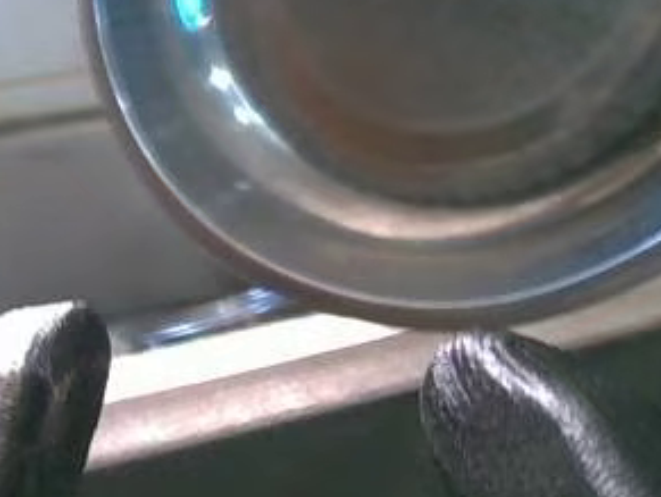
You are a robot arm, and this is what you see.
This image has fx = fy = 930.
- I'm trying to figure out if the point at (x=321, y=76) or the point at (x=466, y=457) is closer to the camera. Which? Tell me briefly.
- The point at (x=466, y=457) is closest.
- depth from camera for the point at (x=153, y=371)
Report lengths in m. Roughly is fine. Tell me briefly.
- Estimated at 0.32 meters.
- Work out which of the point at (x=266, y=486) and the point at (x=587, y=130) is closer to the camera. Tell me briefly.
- That would be the point at (x=587, y=130).
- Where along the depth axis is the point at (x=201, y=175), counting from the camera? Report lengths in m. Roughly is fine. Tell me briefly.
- Close to 0.20 meters.
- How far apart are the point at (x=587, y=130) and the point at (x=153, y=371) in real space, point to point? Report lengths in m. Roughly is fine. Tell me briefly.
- Roughly 0.17 meters.
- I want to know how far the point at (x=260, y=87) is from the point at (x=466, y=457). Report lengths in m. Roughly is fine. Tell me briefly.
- Roughly 0.14 meters.
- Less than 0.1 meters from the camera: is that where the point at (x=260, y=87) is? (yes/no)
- No.
